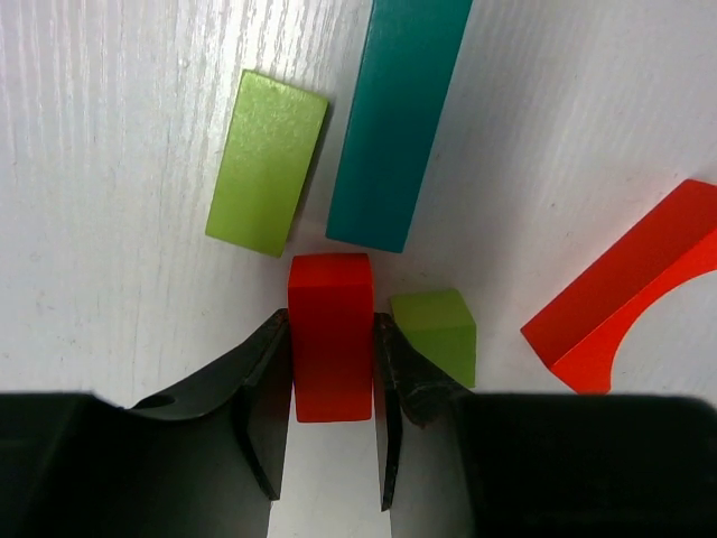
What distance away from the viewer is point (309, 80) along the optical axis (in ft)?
0.42

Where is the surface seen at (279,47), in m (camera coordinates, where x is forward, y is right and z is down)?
(0.126, -0.020, -0.065)

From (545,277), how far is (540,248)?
0.01m

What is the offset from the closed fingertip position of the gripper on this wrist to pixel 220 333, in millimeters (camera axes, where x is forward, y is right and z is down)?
(13, -43, 6)

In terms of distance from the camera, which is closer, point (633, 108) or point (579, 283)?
point (633, 108)

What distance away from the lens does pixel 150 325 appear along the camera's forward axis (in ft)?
0.53

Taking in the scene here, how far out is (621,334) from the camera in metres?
0.14

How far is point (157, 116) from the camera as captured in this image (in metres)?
0.13

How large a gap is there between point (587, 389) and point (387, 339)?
7.9 centimetres

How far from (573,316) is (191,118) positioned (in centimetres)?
13.9

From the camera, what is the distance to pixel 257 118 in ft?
0.40

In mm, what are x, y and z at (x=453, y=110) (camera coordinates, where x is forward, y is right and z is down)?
(134, 31, -50)

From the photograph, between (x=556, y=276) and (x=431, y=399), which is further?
(x=556, y=276)

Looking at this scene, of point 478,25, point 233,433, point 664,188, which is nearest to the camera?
point 233,433

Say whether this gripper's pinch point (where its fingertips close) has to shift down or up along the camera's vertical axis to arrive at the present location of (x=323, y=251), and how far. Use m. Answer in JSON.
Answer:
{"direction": "up", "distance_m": 0.024}

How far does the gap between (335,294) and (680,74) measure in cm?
12.3

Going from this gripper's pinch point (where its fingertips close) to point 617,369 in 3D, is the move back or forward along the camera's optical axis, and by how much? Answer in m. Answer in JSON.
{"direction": "forward", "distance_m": 0.024}

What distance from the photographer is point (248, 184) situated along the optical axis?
128 mm

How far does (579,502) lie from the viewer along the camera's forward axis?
2.9 cm

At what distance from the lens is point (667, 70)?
0.427 feet

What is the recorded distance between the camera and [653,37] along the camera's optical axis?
127 mm

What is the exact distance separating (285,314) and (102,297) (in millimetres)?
69

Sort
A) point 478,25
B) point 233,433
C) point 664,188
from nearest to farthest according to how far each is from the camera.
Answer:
1. point 233,433
2. point 478,25
3. point 664,188

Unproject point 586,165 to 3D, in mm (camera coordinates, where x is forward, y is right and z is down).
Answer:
(141, 76, -35)

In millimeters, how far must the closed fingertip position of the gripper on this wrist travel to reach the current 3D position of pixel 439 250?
44

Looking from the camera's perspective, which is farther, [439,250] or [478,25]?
[439,250]

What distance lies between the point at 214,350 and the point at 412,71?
0.12 metres
